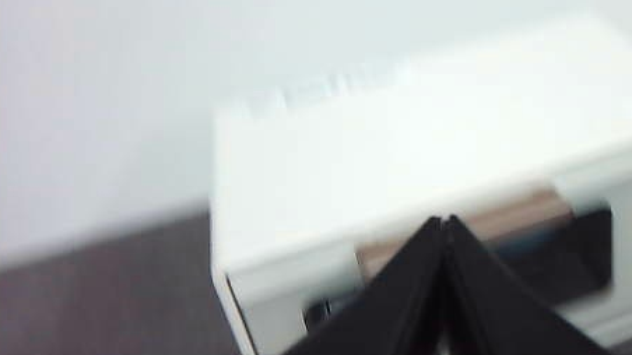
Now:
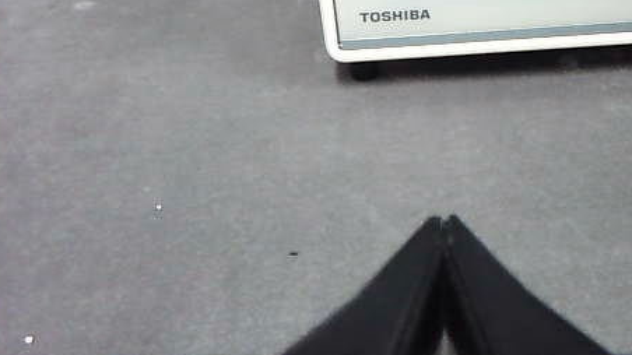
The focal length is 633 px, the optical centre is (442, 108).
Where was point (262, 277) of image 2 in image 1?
out of view
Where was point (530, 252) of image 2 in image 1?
out of view
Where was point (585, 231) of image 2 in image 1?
out of view
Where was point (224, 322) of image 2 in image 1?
out of view
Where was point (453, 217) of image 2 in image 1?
on the gripper
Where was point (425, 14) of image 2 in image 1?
out of view
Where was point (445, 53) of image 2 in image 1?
out of view
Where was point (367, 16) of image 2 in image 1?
out of view
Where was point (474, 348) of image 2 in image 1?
on the gripper
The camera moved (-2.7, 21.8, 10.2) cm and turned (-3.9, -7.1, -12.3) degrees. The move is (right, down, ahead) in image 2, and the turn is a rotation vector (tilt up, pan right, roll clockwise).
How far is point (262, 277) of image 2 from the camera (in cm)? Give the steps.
Same point in image 1: out of view, so can't triangulate
Estimated depth ~ 27.0 cm
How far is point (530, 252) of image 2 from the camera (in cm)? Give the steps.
Same point in image 1: out of view, so can't triangulate
Estimated depth ~ 28.0 cm
